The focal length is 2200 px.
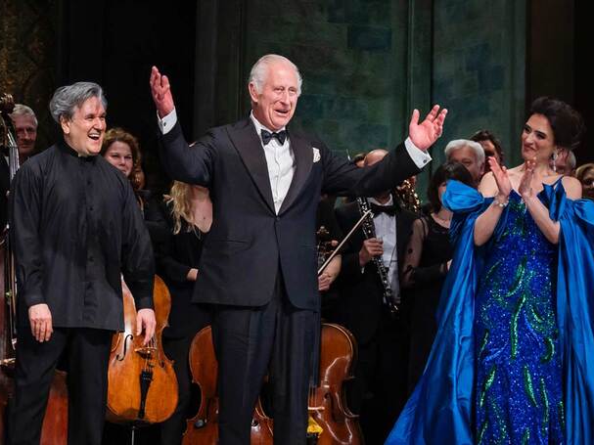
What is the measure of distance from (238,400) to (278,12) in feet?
31.9

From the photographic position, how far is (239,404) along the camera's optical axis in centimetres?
729

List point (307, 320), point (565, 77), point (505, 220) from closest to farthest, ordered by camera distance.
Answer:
1. point (307, 320)
2. point (505, 220)
3. point (565, 77)

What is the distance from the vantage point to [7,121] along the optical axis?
9.76 m

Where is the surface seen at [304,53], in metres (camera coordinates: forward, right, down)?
(16.81, 0.06, -1.29)

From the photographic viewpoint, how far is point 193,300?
24.4ft

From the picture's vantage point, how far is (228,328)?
23.9ft

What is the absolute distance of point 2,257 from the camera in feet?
30.0

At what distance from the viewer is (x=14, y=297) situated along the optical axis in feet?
29.3

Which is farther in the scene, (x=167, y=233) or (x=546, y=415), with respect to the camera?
(x=167, y=233)

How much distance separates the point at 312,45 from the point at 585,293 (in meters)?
8.44

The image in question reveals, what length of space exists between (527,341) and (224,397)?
1.63m

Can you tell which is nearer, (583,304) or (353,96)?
(583,304)

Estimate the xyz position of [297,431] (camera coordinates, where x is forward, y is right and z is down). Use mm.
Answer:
(7262, 0, 690)

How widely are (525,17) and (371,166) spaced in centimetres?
749

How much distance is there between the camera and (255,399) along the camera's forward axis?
7.40 metres

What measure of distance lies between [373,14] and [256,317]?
33.0 feet

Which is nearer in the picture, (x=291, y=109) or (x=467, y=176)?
(x=291, y=109)

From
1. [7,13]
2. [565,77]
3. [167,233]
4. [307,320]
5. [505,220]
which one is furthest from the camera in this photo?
[7,13]

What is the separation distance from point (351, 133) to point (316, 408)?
23.5 ft

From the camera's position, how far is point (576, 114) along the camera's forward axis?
8911 mm

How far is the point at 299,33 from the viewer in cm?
1681

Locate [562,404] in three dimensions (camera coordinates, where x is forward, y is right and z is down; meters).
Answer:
(8.50, 1.02, 0.70)
